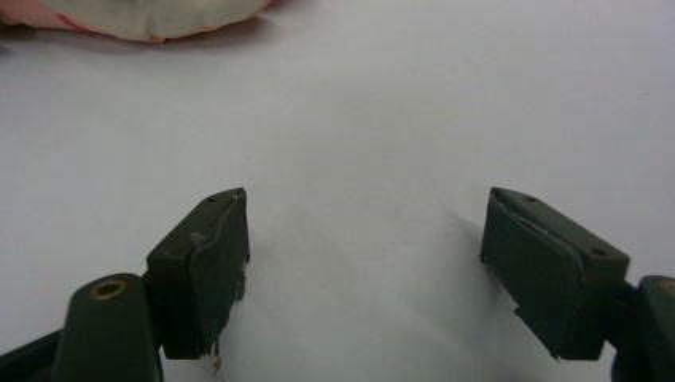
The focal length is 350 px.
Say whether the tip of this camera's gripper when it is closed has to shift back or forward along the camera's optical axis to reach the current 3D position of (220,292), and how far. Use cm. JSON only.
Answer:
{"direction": "back", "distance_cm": 3.5}

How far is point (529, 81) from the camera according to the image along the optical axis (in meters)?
0.165

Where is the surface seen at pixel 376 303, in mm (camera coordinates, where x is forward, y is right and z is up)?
(114, 13, -37)

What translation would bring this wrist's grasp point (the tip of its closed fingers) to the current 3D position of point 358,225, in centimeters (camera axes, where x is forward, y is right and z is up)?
(1.5, -0.1, -0.6)

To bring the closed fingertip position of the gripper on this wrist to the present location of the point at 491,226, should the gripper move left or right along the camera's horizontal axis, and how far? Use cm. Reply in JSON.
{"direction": "right", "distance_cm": 3.4}

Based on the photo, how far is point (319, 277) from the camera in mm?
118

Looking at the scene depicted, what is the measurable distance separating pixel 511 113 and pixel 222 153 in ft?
0.422

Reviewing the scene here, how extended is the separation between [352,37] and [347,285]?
0.397 ft

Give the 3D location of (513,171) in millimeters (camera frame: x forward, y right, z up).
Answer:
(140, 71, 8)

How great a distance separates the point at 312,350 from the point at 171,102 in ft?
0.393

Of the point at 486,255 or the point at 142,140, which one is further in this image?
the point at 142,140

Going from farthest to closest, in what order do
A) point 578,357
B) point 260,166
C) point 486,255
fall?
point 260,166, point 486,255, point 578,357

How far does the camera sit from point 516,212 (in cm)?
8.6

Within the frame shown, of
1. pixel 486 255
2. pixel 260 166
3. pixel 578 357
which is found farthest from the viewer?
pixel 260 166

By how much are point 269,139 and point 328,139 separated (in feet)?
0.081

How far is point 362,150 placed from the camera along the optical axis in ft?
0.459

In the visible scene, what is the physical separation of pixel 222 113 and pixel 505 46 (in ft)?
0.472

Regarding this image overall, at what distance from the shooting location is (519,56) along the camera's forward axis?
17.3cm

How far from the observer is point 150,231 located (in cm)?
11.9

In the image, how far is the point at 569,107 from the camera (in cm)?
15.9

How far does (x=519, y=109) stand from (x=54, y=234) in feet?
0.640

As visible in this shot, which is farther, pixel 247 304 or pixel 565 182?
pixel 565 182

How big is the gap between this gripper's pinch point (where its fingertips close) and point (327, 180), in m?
0.029

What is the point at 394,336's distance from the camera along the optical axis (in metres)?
0.109

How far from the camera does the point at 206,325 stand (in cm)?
6.9

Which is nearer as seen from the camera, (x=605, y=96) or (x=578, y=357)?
(x=578, y=357)

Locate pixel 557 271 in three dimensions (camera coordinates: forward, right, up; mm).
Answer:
(69, 44, -16)
